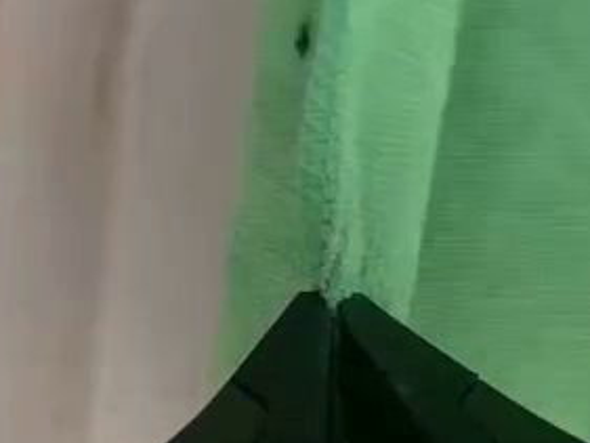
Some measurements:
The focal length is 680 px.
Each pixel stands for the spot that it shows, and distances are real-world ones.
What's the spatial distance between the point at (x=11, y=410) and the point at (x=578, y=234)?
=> 15.4 cm
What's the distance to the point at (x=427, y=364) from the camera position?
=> 8.1 cm
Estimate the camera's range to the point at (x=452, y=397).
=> 7.2 cm
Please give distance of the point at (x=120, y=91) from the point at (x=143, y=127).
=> 1.2 cm
